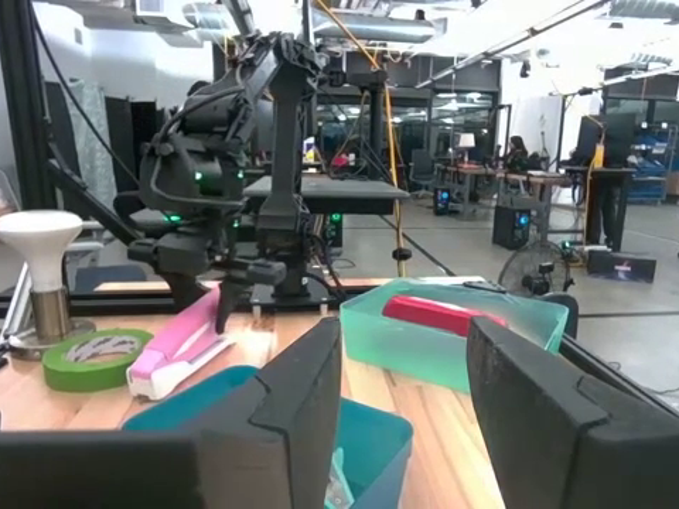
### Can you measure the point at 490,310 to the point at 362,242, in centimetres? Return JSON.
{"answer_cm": 394.9}

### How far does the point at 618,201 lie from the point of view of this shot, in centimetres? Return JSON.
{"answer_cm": 370.0}

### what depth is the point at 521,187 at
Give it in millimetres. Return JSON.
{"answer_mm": 4945}

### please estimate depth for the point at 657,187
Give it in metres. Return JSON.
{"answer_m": 5.235}

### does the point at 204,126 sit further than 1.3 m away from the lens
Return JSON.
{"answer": false}

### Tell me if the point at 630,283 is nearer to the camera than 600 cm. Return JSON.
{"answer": true}

